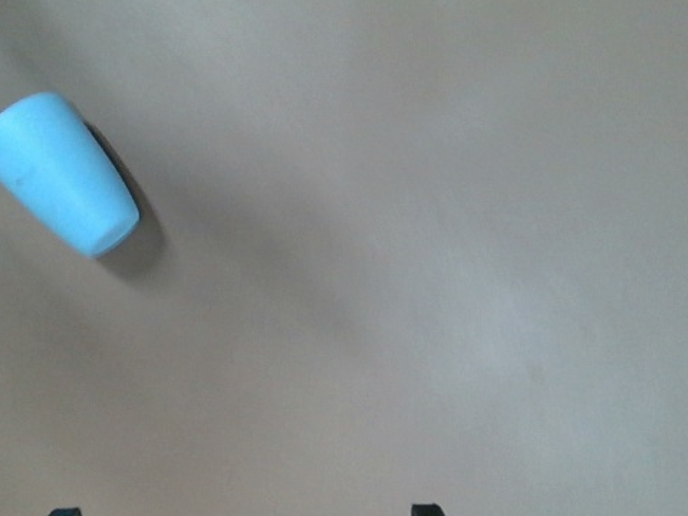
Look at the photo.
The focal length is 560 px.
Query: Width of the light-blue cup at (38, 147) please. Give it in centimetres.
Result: That'd be about 7.0 cm.
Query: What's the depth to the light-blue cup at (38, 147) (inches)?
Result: 15.1 in.
